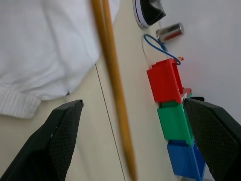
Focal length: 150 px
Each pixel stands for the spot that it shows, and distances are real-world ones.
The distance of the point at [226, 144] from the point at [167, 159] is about 46 cm.
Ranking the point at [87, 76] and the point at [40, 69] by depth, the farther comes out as the point at [87, 76].
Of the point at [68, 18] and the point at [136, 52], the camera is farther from the point at [136, 52].
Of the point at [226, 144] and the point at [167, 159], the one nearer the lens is the point at [226, 144].
